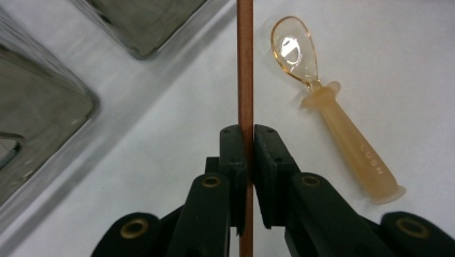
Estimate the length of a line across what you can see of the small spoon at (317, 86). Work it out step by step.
Real size ≈ 13.7 cm
Edges: (278, 22), (387, 201)
Size in the image = sqrt((387 - 278)^2 + (201 - 22)^2) = 210 px
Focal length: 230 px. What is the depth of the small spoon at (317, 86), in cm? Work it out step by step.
Distance = focal length * real size / size in the image = 230 * 13.7 / 210 = 15.0 cm
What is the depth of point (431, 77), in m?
0.164
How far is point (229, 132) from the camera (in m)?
0.094
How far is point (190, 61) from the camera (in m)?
0.159
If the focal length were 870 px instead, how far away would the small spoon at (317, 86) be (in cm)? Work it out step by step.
Distance = focal length * real size / size in the image = 870 * 13.7 / 210 = 56.8 cm
